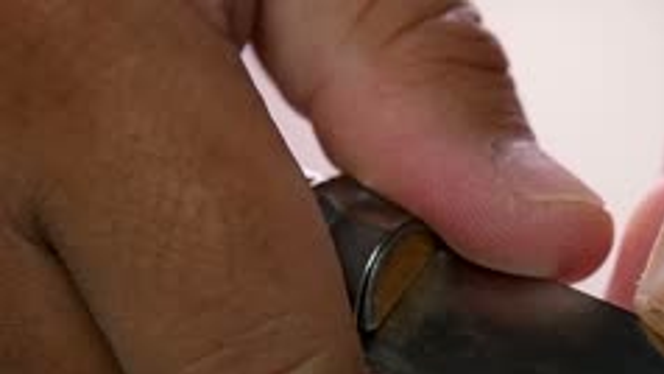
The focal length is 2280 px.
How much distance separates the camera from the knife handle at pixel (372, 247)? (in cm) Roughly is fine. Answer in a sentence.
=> The range from the camera to the knife handle at pixel (372, 247) is 25 cm.
